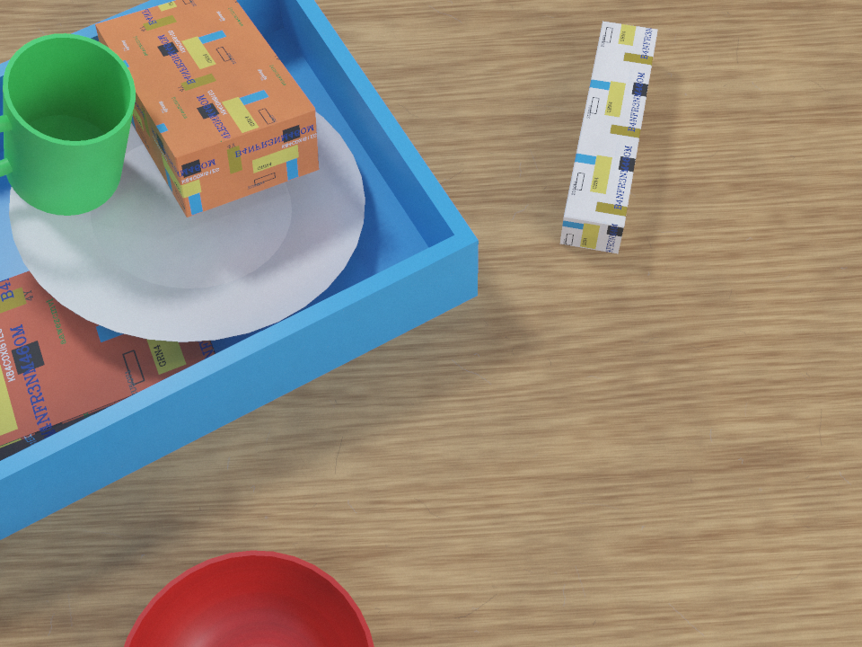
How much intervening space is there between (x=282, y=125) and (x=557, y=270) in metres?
0.22

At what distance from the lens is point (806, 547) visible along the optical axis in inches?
28.42

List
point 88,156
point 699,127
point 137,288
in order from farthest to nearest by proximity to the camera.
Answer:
point 699,127 > point 137,288 > point 88,156

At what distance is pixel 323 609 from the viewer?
2.257ft

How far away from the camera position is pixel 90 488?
745 millimetres

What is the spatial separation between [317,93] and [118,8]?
0.19m

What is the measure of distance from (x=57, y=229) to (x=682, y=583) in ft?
1.56

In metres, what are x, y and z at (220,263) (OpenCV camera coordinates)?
(-0.146, -0.041, 0.795)

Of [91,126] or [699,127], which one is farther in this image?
[699,127]

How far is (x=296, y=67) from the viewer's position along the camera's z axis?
2.970ft

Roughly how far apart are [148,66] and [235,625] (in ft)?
1.24

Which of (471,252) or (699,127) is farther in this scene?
(699,127)

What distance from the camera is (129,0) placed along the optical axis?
946 mm

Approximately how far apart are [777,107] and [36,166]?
1.774ft

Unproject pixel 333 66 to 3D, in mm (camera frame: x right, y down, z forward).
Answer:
(-71, -186, 834)

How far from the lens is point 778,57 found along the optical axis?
35.44 inches

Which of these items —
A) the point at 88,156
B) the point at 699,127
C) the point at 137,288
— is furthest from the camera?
the point at 699,127

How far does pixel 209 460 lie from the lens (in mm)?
760

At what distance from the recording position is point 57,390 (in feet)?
2.48

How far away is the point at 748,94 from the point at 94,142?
0.49m

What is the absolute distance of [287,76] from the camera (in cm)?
78.3

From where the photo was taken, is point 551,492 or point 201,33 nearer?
point 551,492

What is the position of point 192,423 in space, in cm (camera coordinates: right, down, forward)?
(-15.5, 6.5, 74.6)
